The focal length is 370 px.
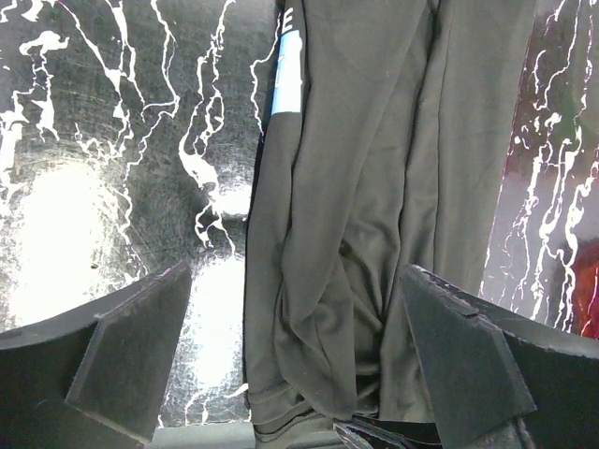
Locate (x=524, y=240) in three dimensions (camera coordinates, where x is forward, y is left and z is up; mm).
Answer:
(358, -222, -13)

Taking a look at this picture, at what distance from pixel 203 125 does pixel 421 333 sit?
0.593ft

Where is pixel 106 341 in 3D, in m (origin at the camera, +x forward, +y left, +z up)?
(0.087, 0.047, -0.027)

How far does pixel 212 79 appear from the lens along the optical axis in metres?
0.231

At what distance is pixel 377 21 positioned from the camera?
0.879 ft

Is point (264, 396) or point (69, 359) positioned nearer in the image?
point (69, 359)

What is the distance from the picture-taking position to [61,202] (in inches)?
8.15

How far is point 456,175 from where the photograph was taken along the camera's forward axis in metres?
0.315

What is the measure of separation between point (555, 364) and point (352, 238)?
8.73 inches

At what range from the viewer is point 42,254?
8.12 inches

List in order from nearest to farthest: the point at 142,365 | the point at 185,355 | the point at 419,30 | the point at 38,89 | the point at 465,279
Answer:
1. the point at 142,365
2. the point at 38,89
3. the point at 185,355
4. the point at 419,30
5. the point at 465,279

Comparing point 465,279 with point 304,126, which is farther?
point 465,279

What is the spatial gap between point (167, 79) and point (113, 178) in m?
0.068

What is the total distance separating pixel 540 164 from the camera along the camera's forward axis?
355 mm

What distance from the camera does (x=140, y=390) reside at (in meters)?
0.107

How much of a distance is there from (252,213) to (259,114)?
6.7cm

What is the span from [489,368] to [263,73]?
221mm

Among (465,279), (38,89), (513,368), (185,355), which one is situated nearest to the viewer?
(513,368)

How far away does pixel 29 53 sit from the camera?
194mm

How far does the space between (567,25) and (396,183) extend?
0.806 ft

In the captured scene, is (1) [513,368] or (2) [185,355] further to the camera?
(2) [185,355]

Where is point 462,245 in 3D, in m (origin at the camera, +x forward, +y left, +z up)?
(0.327, -0.146, -0.016)

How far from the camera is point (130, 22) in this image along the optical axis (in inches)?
8.25
